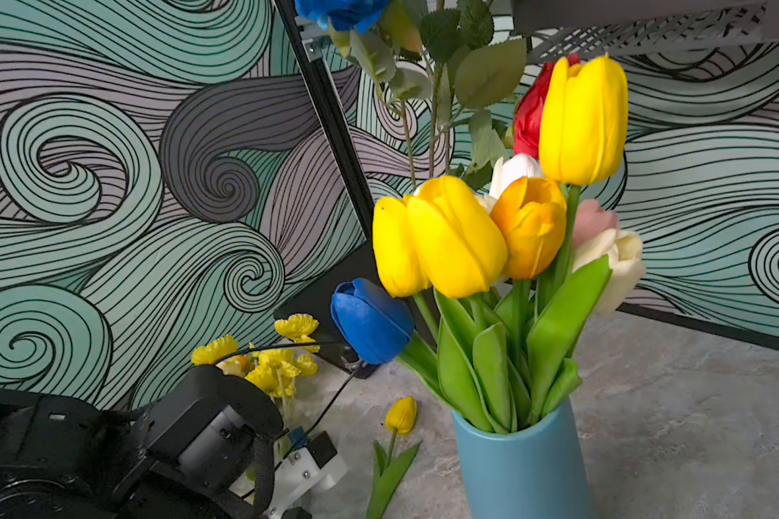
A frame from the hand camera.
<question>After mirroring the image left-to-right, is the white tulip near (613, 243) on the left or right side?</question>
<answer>left</answer>
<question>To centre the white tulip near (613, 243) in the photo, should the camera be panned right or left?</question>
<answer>right</answer>
